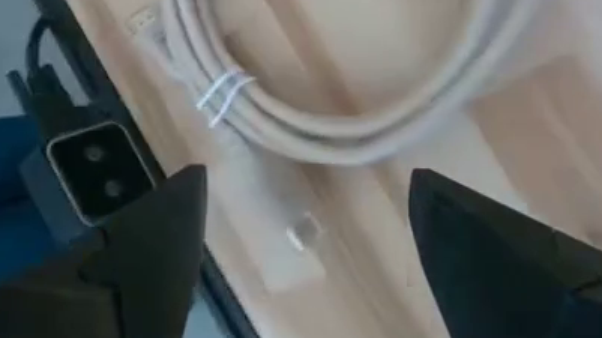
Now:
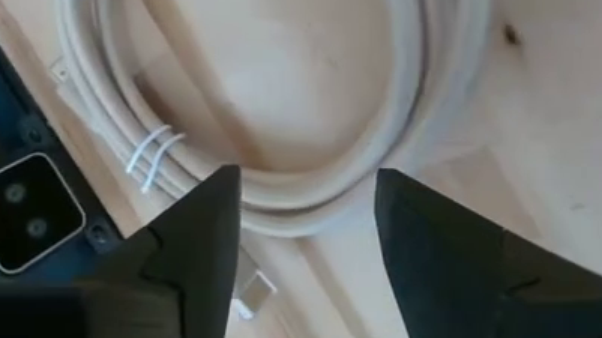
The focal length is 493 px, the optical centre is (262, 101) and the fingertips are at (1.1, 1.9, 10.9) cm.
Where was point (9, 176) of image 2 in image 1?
[89, 138]
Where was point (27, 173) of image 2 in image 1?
[104, 139]
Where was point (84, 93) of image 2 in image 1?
[171, 36]
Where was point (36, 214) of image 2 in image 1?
[112, 176]
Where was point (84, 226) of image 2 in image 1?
[148, 184]
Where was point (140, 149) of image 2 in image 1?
[215, 86]
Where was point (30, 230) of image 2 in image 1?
[107, 190]
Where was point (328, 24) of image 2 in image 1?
out of view
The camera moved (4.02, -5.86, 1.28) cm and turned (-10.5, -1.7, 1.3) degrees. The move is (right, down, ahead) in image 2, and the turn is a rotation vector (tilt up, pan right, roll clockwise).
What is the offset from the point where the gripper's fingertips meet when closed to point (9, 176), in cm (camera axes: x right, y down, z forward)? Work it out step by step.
In image 1: (89, 138)
Lens distortion: small
Corrected for the turn = (89, 138) rotated by (10.5, 1.7, -1.3) degrees = (105, 51)
Parallax in y = 51 - 176 = -125 px
Pixels from centre = 51 - 101 = -50 px
Depth = (focal length × move down - pixels from centre × move ahead) / parallax = (493 × (-5.86) - (-50) × 1.28) / (-125) = (-2888.98 - (-64)) / (-125) = -2824.98 / (-125) = 22.6 cm
Right of the camera = (x - centre x) × depth / focal length = (9 - 262) × 22.6 / 493 = -11.6 cm
Down from the camera = (y - centre y) × depth / focal length = (176 - 101) × 22.6 / 493 = 3.4 cm
From the fingertips = (right, down, depth) - fingertips = (-11.6, 3.4, 22.6) - (1.1, 1.9, 10.9) = (-12.7, 1.5, 11.7) cm
Would the fingertips close on that exact spot? no
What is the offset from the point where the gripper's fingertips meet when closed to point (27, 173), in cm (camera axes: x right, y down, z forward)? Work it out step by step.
In image 1: (104, 139)
Lens distortion: small
Corrected for the turn = (104, 139) rotated by (10.5, 1.7, -1.3) degrees = (120, 52)
Parallax in y = 52 - 173 = -121 px
Pixels from centre = 52 - 101 = -49 px
Depth = (focal length × move down - pixels from centre × move ahead) / parallax = (493 × (-5.86) - (-49) × 1.28) / (-121) = (-2888.98 - (-62.72)) / (-121) = -2826.26 / (-121) = 23.4 cm
Right of the camera = (x - centre x) × depth / focal length = (27 - 262) × 23.4 / 493 = -11.2 cm
Down from the camera = (y - centre y) × depth / focal length = (173 - 101) × 23.4 / 493 = 3.4 cm
From the fingertips = (right, down, depth) - fingertips = (-11.2, 3.4, 23.4) - (1.1, 1.9, 10.9) = (-12.3, 1.5, 12.5) cm
Would the fingertips close on that exact spot? no
